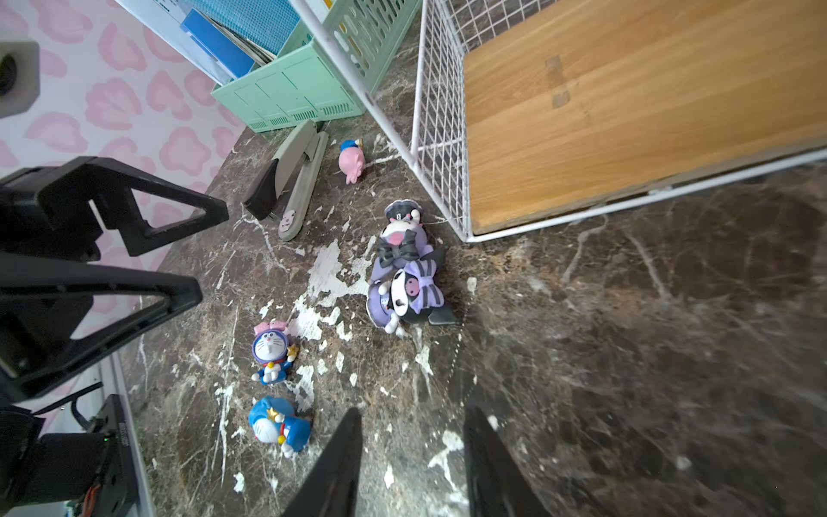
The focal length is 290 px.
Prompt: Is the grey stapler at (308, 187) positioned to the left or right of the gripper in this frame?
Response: Left

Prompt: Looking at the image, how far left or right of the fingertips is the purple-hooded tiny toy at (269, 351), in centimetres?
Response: Left by 12.2cm

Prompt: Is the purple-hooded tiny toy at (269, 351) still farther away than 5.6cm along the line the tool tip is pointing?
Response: Yes

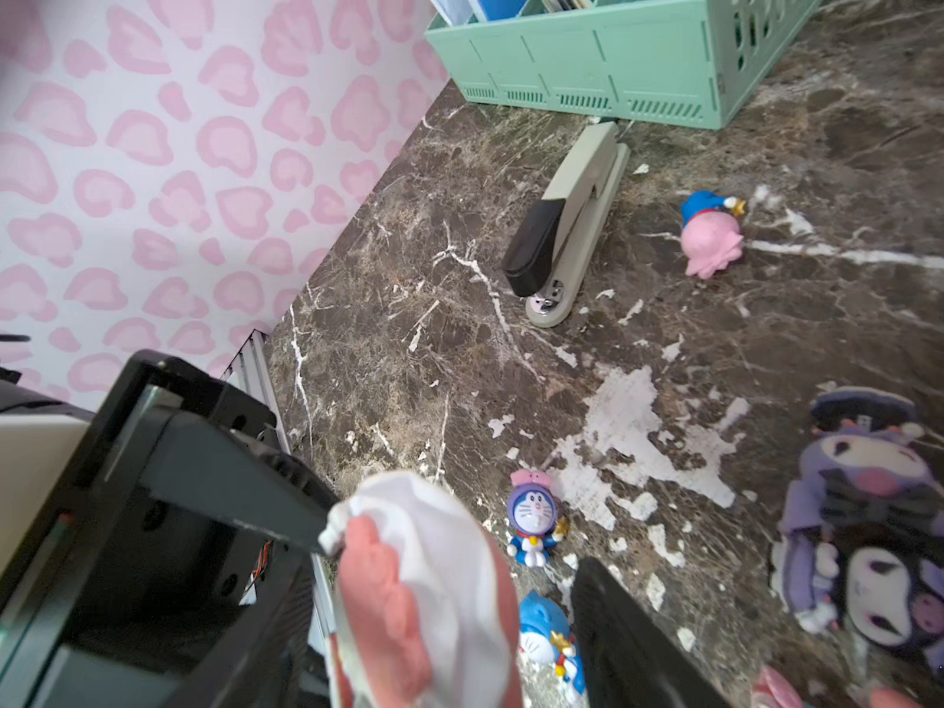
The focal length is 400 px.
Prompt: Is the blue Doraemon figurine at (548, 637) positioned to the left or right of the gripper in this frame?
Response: Right

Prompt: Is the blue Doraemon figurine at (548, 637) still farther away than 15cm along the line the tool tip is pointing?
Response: No

